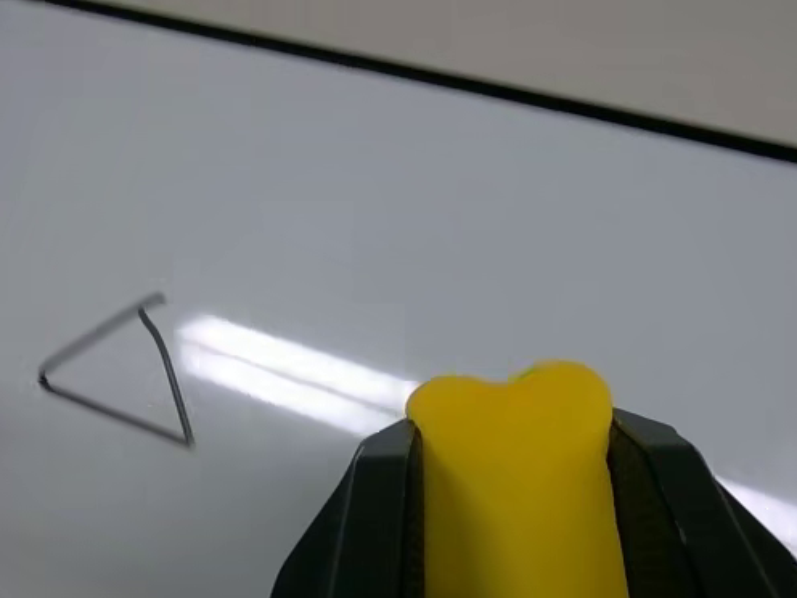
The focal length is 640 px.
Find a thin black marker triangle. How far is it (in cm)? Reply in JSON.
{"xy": [183, 438], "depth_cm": 12.5}
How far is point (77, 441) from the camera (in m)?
0.125
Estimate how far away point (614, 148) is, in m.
0.142
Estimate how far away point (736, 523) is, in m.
0.068
